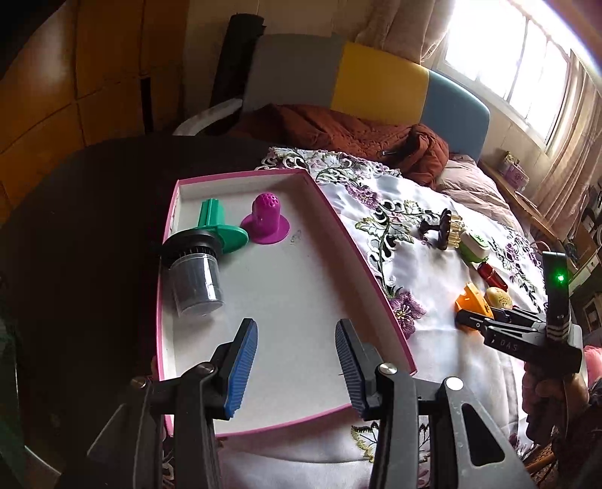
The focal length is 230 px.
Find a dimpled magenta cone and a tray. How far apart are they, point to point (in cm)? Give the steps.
Dimpled magenta cone: at (264, 225), depth ≈ 24.9 cm
Tray: at (308, 281), depth ≈ 23.0 cm
Offset across the image ≈ 7.6 cm
Depth offset = 24.9 - 23.0 = 1.9 cm
Straight-line distance = √(offset across the image² + depth offset²) = √(7.6² + 1.9²) = 7.8 cm
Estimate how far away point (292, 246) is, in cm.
25.8
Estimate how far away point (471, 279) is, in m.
0.28
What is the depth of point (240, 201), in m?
0.30
